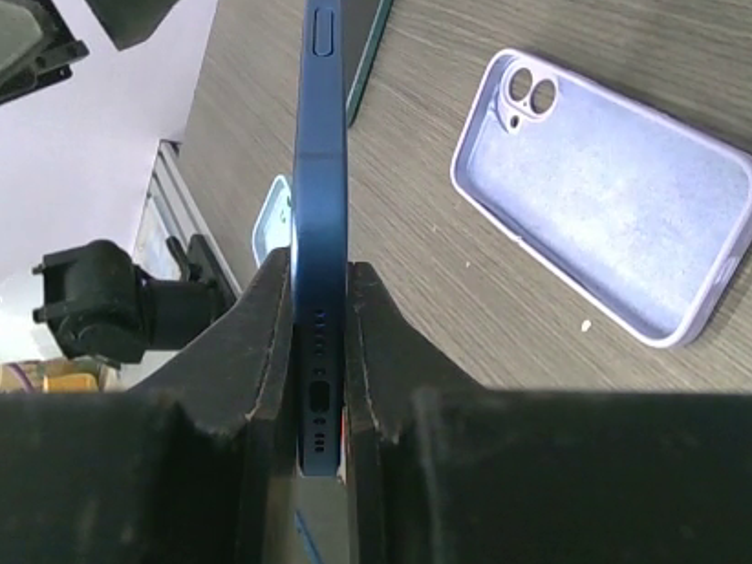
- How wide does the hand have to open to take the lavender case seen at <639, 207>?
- Approx. 78 millimetres
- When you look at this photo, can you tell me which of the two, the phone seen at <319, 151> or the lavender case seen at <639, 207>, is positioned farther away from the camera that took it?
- The lavender case
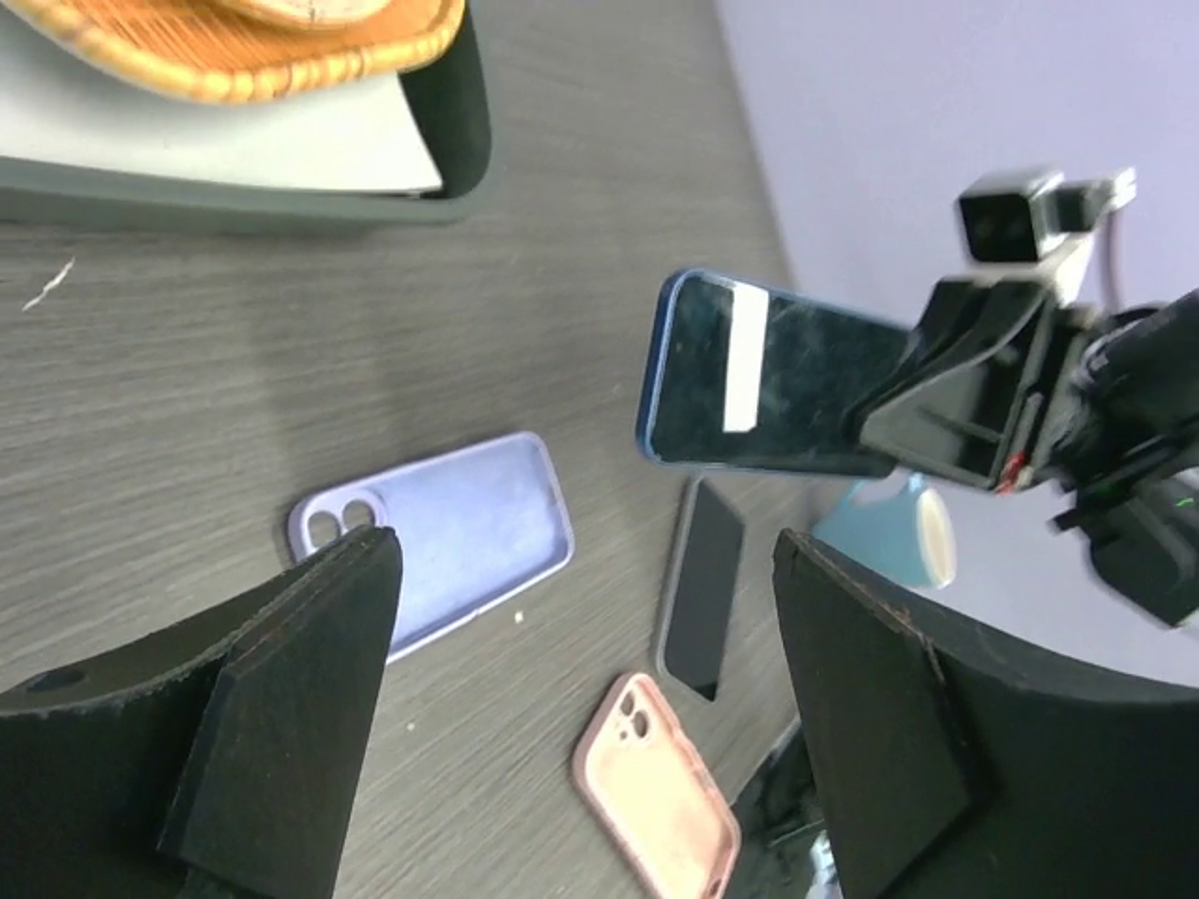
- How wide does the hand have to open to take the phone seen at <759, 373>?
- Approx. 69 millimetres
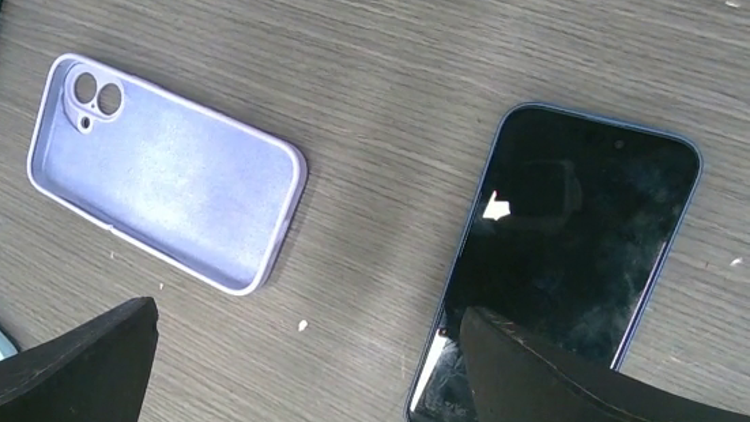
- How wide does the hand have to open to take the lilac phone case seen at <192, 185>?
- Approx. 77 millimetres
